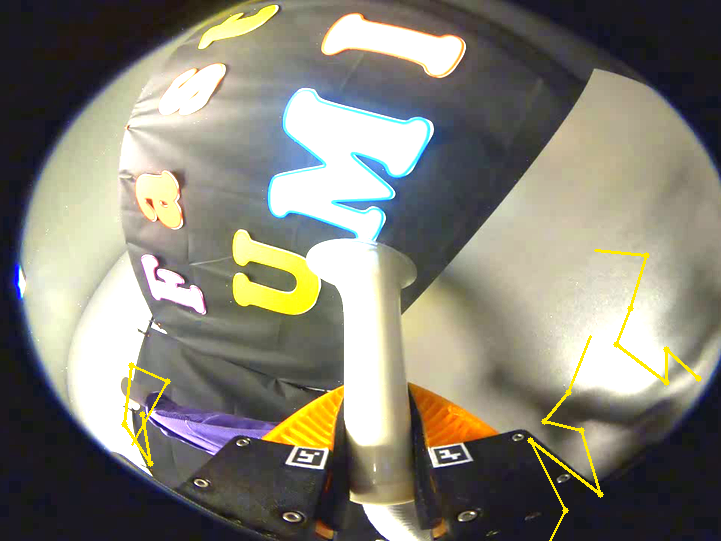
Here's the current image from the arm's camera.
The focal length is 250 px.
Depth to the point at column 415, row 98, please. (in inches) 13.7 inches
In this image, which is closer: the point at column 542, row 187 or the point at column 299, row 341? the point at column 542, row 187
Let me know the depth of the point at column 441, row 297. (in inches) 11.2 inches
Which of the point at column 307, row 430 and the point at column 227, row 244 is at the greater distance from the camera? the point at column 227, row 244
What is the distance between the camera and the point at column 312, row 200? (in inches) 21.1 inches
